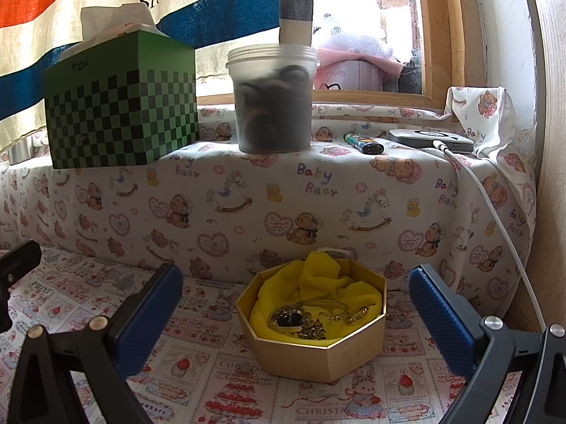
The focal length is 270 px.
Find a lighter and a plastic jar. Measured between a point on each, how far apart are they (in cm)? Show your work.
Lighter: at (365, 144), depth ≈ 24.9 cm
Plastic jar: at (273, 77), depth ≈ 23.1 cm
Offset in the image plane ≈ 10.6 cm
Depth offset = 24.9 − 23.1 = 1.8 cm
Straight-line distance = √(offset in the image plane² + depth offset²) = √(10.6² + 1.8²) = 10.8 cm
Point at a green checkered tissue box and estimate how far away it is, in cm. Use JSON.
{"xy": [122, 99], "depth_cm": 20.5}
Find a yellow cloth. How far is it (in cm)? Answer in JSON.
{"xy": [314, 278], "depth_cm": 23.4}
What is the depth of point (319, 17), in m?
0.388
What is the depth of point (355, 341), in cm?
15.4
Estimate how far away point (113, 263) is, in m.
0.291
